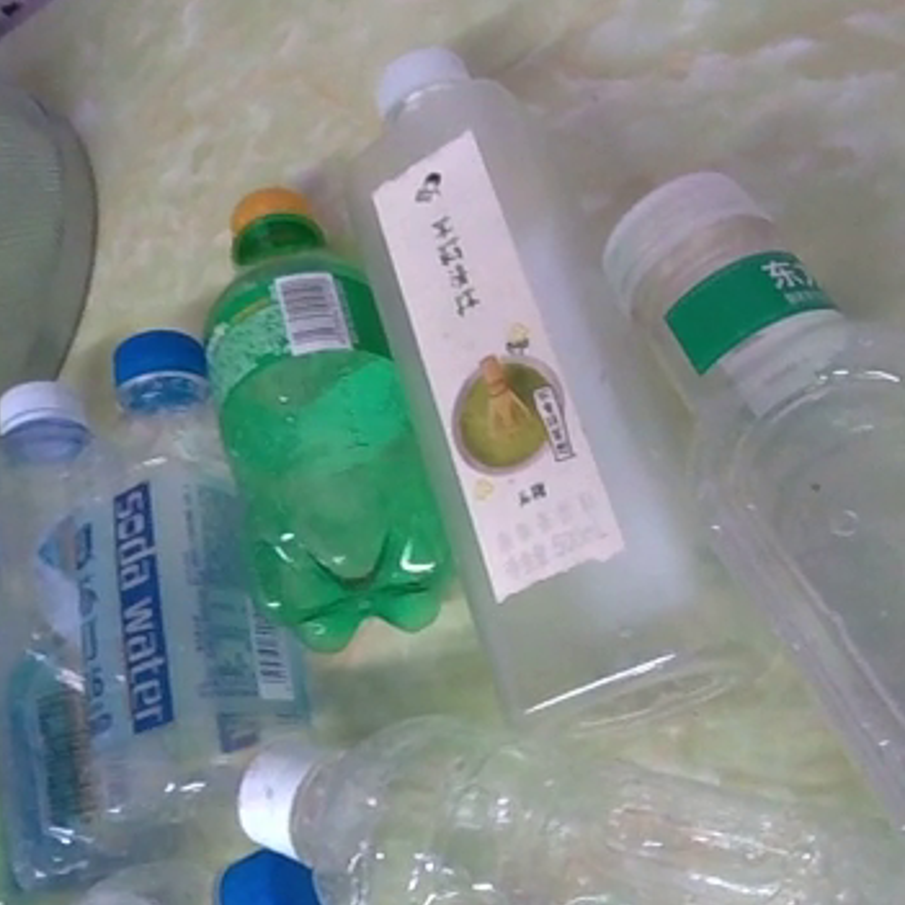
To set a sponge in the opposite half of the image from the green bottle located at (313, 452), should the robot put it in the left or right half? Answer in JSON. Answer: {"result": "right"}
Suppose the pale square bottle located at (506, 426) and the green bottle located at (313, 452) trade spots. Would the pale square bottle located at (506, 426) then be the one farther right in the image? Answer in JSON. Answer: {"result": "no"}
